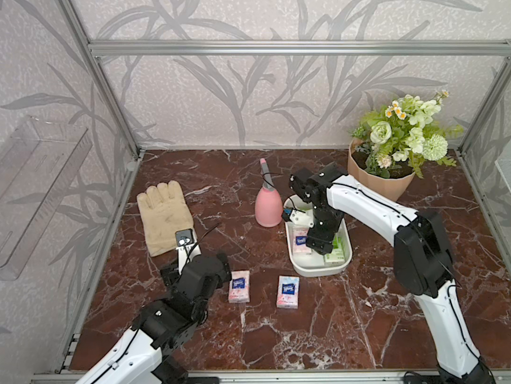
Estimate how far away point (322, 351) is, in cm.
80.9
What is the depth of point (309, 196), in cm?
72.0
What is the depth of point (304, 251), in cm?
94.2
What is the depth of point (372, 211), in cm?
62.3
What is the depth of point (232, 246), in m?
0.988
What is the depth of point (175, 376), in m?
0.658
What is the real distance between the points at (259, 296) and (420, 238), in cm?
45.6
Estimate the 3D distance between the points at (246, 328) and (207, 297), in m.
0.267
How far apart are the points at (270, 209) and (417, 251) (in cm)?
50.3
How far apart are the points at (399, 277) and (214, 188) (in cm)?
68.4
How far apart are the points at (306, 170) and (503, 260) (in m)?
0.629
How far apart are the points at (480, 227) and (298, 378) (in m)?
0.680
